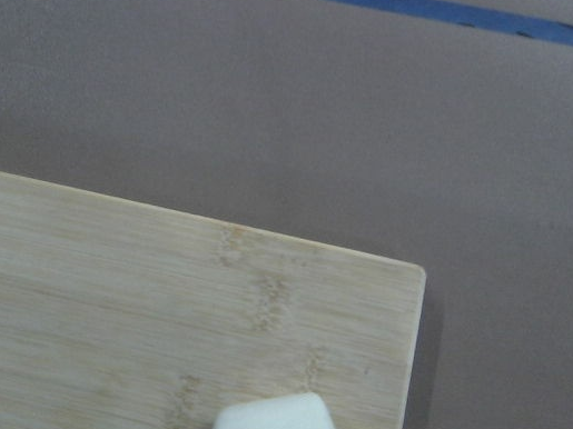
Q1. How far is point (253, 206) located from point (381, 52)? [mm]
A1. 84 mm.

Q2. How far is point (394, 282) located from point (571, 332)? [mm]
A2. 73 mm.

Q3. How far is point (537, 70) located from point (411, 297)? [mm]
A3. 112 mm.

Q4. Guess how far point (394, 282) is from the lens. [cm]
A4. 18.2 cm.

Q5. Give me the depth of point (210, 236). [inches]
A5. 7.2 in.

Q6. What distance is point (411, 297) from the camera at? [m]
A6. 0.182 m.

